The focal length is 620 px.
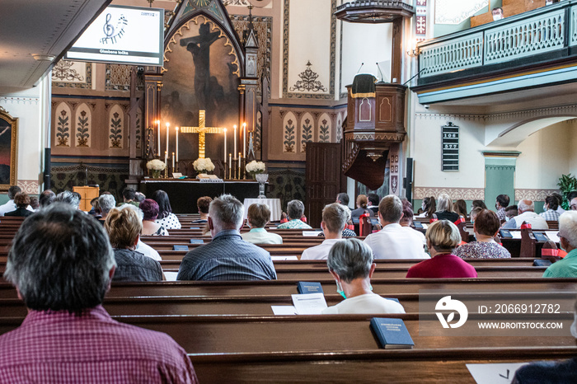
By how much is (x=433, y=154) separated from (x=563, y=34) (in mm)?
3722

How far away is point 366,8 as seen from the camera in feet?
40.2

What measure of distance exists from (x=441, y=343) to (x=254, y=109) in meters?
12.6

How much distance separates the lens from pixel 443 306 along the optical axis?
104 inches

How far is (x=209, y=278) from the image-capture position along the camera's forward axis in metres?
3.58

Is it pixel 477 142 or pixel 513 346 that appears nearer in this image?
pixel 513 346

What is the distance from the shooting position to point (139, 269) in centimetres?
342

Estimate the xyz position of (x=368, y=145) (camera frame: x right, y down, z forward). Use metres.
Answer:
(1.63, -0.94, 12.46)

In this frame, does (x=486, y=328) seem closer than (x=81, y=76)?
Yes

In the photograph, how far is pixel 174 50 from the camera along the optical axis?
1459 cm

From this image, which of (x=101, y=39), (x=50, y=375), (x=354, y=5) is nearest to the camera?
(x=50, y=375)

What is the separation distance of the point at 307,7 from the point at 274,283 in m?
13.4

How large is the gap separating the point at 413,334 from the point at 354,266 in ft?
1.48

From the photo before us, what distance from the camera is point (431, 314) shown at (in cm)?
262

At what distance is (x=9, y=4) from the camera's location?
5883 mm

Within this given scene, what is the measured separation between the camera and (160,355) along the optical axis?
141cm

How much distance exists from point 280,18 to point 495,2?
5.22 meters

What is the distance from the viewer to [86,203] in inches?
456

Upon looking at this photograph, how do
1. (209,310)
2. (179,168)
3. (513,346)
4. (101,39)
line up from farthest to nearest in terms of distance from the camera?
(179,168)
(101,39)
(209,310)
(513,346)

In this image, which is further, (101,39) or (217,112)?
(217,112)

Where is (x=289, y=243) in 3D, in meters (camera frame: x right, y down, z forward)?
(0.01, 0.50, 5.94)

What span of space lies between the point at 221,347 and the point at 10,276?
888 mm

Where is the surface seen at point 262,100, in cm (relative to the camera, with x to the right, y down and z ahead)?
(-64, -225, 1506)
